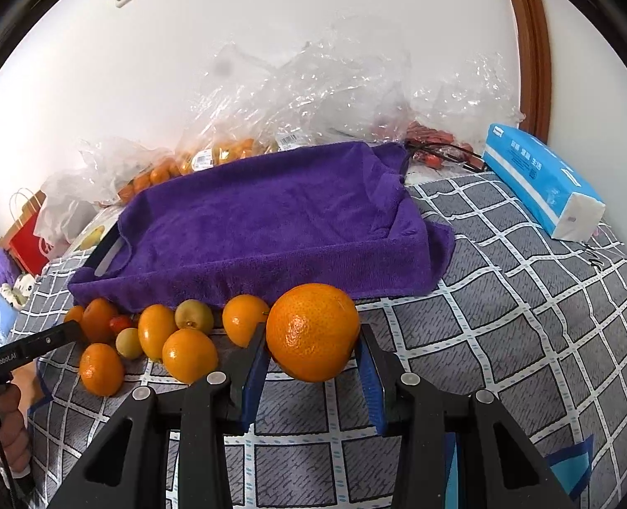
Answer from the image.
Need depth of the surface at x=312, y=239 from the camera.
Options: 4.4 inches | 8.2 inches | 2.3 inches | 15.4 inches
8.2 inches

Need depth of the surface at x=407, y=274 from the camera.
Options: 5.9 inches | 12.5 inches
5.9 inches

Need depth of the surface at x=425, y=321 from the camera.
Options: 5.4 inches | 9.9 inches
5.4 inches

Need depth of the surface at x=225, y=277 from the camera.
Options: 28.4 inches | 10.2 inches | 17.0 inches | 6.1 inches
6.1 inches

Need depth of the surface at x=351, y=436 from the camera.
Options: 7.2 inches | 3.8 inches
3.8 inches

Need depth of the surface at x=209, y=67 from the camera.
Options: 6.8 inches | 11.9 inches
11.9 inches

